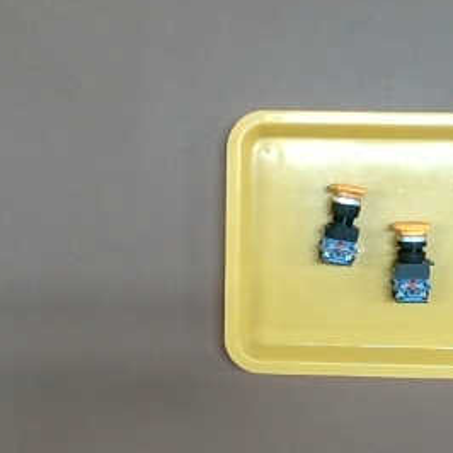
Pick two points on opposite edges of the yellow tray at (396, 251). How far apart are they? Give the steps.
Physical size ≈ 26.2 cm
Endpoints: (395, 375), (399, 113)
Apparent size = sqrt((399 - 395)^2 + (375 - 113)^2) = 262 px
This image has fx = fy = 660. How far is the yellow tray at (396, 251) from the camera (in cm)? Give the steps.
Distance = focal length * physical size / apparent size = 660 * 26.2 / 262 = 66.0 cm
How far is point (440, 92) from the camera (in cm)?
65.9
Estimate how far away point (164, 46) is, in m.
0.67
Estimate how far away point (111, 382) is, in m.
0.71
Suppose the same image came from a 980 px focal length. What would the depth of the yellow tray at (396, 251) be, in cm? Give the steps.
Distance = focal length * physical size / apparent size = 980 * 26.2 / 262 = 98.0 cm
